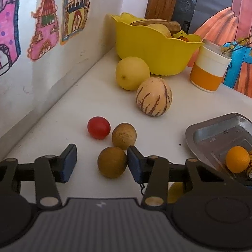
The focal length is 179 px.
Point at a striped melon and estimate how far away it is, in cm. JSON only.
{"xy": [153, 97], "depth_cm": 22.8}
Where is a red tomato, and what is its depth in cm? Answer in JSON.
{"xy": [98, 128], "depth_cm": 18.7}
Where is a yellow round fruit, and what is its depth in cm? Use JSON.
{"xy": [132, 73], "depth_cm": 26.6}
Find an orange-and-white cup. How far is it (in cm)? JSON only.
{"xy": [209, 69], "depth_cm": 33.8}
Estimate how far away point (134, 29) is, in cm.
29.5
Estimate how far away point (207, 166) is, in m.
0.088
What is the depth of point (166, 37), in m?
0.278
